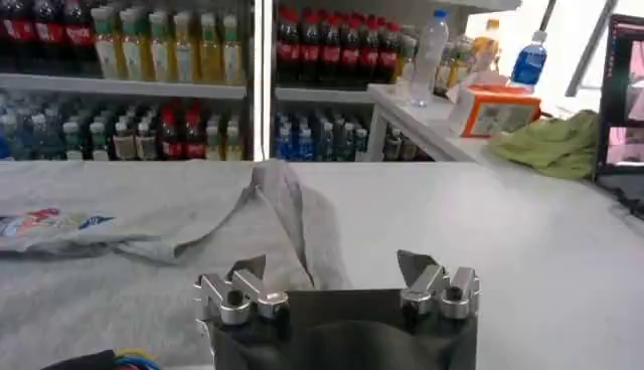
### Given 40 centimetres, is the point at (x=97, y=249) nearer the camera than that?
yes

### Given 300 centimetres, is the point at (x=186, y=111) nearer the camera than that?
yes

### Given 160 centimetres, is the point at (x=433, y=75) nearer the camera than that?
yes

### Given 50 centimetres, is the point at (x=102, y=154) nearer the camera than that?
no

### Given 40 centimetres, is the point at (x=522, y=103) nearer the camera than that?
no

